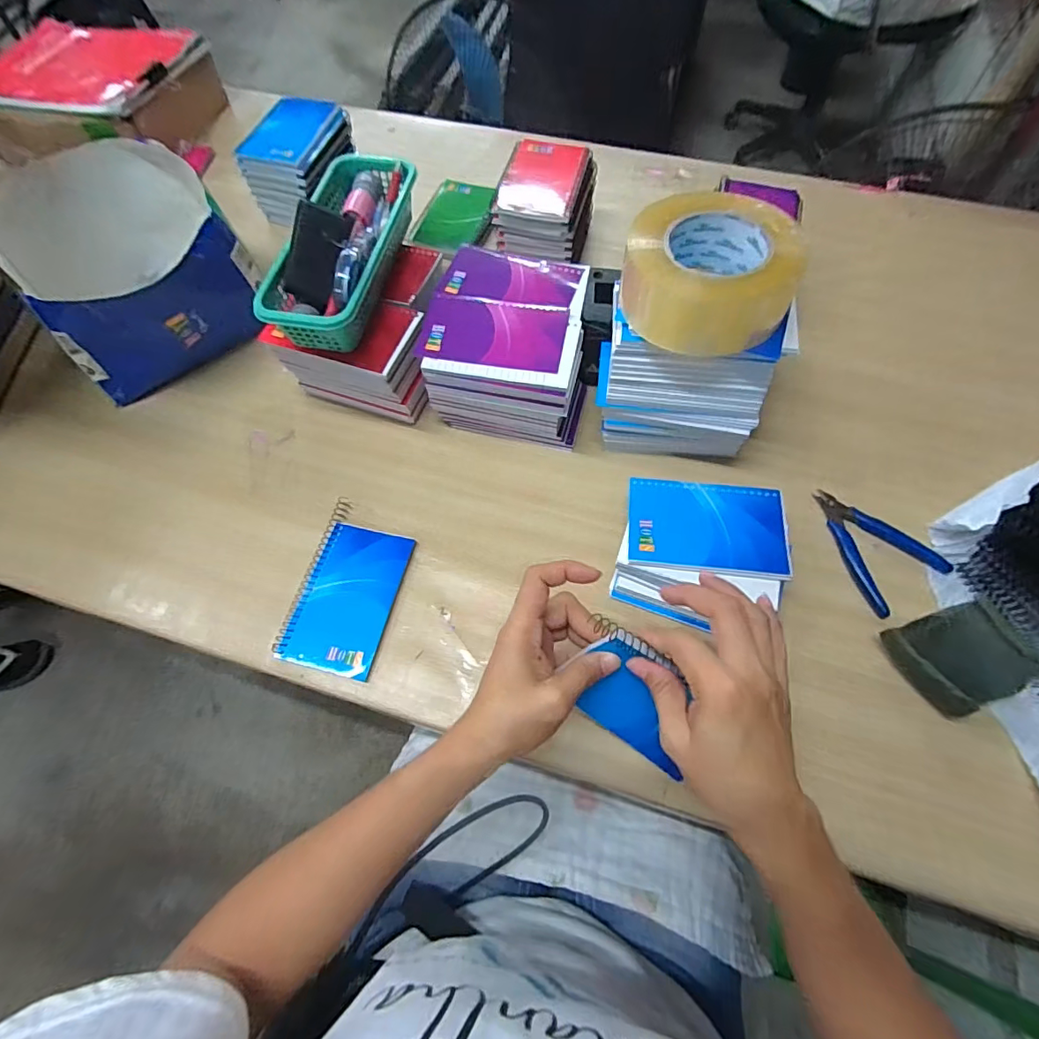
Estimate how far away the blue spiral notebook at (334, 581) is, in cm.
44.1
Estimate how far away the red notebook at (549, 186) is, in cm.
56.9
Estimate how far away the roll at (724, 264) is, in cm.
38.8
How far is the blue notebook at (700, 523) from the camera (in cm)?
41.8
